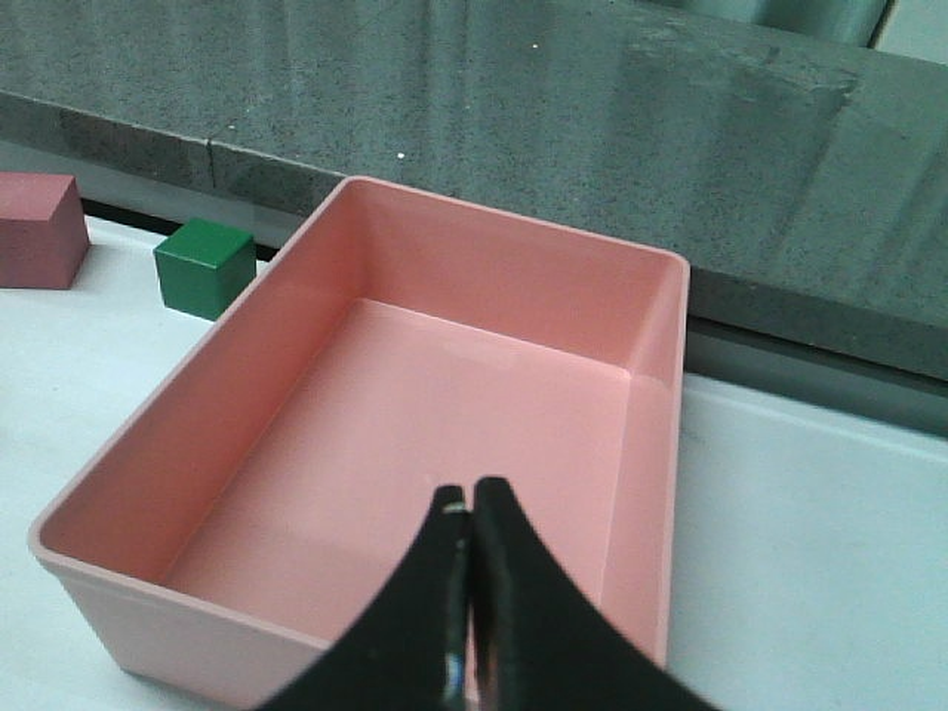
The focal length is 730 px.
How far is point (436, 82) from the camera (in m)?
0.675
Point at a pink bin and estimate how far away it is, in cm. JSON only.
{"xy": [425, 341], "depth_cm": 53.0}
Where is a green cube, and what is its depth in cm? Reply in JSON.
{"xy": [205, 262], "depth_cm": 50.0}
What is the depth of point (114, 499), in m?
0.317
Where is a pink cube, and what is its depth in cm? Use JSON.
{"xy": [45, 237], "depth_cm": 50.4}
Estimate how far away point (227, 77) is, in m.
0.616
